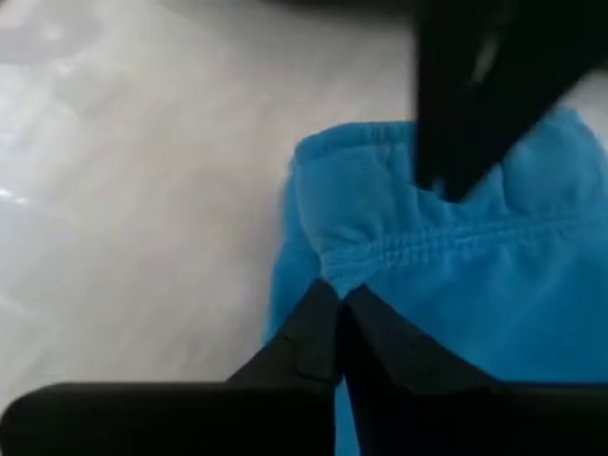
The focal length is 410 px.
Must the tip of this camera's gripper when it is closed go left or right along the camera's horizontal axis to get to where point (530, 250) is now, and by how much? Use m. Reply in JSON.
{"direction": "right", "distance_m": 0.063}

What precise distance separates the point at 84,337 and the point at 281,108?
11.8cm

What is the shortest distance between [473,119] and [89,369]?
13.8cm

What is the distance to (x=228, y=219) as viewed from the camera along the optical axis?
0.159m

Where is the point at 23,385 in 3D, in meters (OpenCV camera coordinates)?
(-0.092, 0.052, 0.131)

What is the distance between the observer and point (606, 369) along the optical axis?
0.418ft

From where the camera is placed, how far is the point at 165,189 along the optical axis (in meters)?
0.160

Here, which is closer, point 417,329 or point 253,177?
point 417,329

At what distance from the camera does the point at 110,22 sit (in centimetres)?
18.4

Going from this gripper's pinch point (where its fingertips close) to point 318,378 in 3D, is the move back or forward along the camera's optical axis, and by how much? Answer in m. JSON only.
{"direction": "back", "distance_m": 0.050}

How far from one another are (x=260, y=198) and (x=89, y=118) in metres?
0.078

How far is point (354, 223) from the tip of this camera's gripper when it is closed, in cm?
2.5

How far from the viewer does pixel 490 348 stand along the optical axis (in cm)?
12.7

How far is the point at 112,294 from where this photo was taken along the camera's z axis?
0.144m

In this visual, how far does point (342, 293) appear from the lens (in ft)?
0.316

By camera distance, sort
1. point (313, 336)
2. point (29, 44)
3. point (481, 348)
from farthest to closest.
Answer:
point (29, 44) → point (481, 348) → point (313, 336)

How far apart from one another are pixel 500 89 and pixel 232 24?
6.50 inches

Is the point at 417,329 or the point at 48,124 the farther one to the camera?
the point at 48,124

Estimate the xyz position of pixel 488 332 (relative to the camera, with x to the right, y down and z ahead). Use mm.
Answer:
(57, 32, 127)

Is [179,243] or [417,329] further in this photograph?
[179,243]

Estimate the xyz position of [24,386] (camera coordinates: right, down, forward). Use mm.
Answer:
(-91, 52, 131)

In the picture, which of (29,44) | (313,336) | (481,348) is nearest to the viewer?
(313,336)

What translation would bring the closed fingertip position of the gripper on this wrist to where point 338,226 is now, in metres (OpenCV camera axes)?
(0.002, -0.020, 0.013)

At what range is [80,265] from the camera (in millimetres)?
146

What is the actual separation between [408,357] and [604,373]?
0.332 feet

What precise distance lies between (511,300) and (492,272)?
0.034 ft

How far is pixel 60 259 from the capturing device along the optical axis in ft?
0.478
